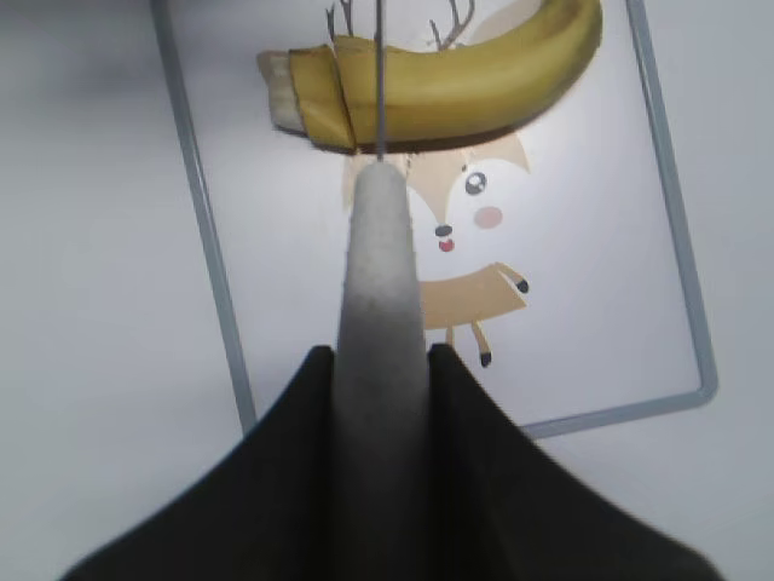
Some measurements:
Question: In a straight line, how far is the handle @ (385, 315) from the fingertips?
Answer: 2 centimetres

